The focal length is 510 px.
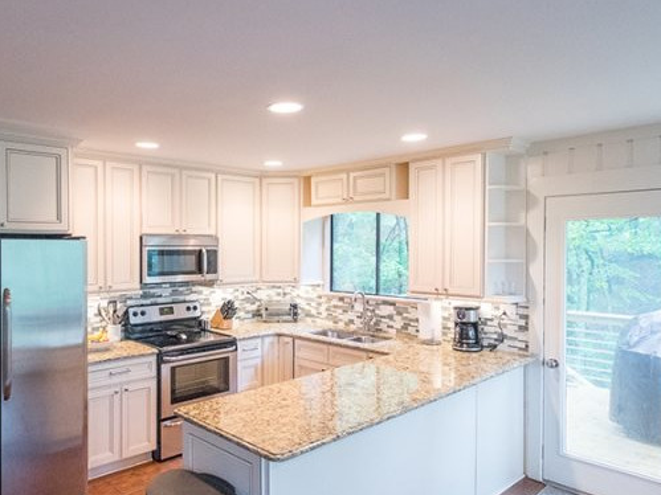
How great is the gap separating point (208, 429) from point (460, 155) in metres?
2.64

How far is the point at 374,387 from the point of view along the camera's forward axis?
288cm

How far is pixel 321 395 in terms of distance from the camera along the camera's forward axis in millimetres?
2697

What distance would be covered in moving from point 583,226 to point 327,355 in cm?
209

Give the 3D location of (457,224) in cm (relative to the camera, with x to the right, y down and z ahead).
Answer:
(91, -17, 385)

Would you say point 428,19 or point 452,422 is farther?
point 452,422

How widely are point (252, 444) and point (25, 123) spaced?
2.28m

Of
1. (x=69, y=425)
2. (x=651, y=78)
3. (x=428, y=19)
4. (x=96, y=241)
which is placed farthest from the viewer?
(x=96, y=241)

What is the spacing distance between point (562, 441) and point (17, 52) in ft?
13.0

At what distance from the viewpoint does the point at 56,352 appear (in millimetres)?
2921

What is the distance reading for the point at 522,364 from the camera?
3.67m

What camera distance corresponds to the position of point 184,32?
165cm

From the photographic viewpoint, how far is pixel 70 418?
300 centimetres

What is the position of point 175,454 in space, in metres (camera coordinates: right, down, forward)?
(-1.24, 1.65, 3.86)

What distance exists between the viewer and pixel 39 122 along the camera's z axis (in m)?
2.79

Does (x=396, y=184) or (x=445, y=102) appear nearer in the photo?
(x=445, y=102)

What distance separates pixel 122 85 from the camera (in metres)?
2.17

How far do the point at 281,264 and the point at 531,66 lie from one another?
10.3ft

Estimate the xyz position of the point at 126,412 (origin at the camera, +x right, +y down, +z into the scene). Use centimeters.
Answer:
(-150, 121, 353)

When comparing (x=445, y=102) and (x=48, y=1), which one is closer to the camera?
(x=48, y=1)

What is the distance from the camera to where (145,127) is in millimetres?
2960

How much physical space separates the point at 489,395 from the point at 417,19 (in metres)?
2.55

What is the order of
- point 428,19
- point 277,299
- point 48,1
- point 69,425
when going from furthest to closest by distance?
point 277,299
point 69,425
point 428,19
point 48,1
